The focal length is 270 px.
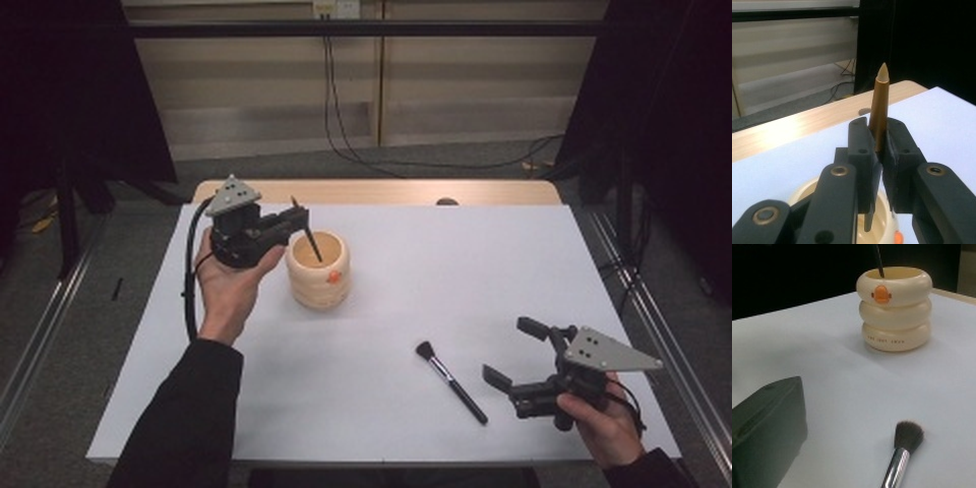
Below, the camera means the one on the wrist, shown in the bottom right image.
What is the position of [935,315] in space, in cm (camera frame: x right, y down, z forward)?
(14.8, -9.4, 48.5)

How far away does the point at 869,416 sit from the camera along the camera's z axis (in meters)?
0.271

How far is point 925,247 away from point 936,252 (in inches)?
3.45

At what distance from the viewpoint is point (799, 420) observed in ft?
0.296

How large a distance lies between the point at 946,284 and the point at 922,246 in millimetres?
287

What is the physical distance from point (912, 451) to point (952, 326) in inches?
10.94

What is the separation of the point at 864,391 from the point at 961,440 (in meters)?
0.123

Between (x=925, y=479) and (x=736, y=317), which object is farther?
(x=736, y=317)

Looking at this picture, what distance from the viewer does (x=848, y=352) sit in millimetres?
397

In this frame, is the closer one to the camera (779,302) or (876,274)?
(876,274)

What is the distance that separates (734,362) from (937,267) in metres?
1.178

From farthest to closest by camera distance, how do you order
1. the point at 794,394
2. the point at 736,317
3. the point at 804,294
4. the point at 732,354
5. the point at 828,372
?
the point at 804,294 → the point at 736,317 → the point at 732,354 → the point at 828,372 → the point at 794,394

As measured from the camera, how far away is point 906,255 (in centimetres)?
118.0

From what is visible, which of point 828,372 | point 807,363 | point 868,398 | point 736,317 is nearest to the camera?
point 868,398

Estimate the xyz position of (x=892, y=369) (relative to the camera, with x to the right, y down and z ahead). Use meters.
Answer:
(0.049, 0.004, 0.342)

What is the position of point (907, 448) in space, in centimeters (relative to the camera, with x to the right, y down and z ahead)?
(4.3, 6.6, 21.4)

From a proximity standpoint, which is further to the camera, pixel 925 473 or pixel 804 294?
pixel 804 294

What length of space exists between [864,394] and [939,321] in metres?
0.229

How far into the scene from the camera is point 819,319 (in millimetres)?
535

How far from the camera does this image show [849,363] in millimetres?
370

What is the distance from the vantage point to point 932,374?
319 mm

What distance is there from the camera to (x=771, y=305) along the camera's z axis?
37.13 inches

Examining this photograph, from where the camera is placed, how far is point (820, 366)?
374mm
